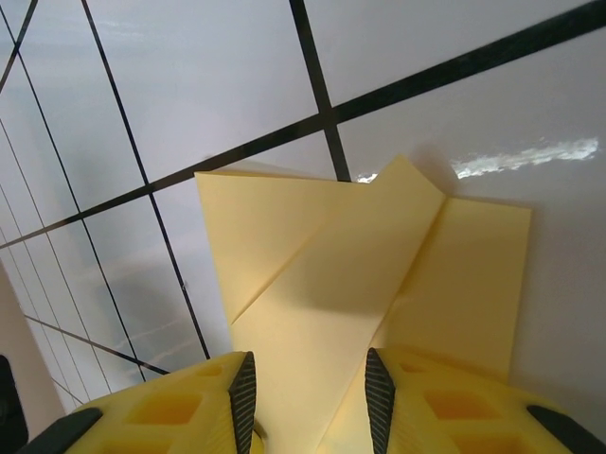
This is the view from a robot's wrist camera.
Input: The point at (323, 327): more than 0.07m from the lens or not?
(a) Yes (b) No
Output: a
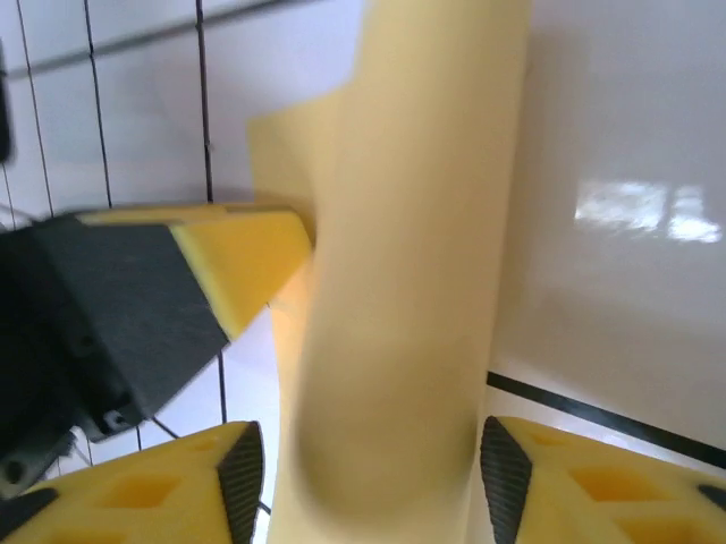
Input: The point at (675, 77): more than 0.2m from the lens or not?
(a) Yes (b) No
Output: b
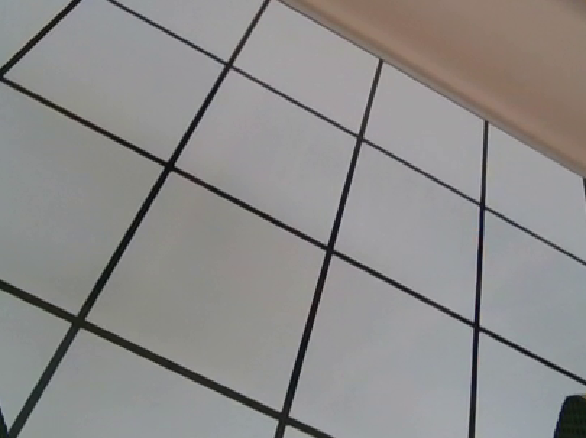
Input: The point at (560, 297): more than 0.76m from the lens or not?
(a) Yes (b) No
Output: b
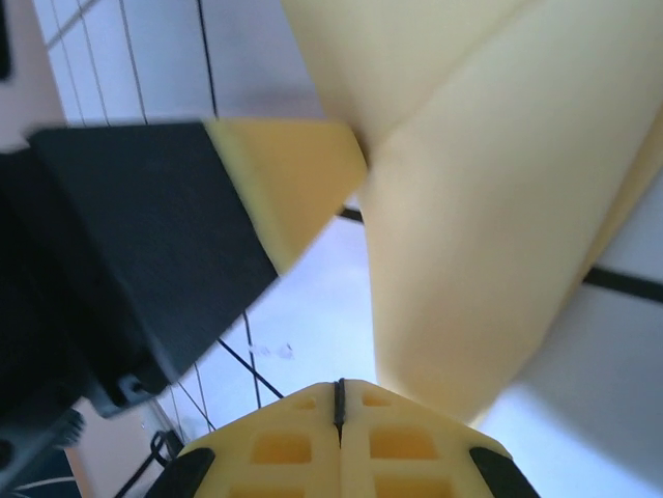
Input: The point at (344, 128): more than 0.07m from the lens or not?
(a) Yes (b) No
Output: a
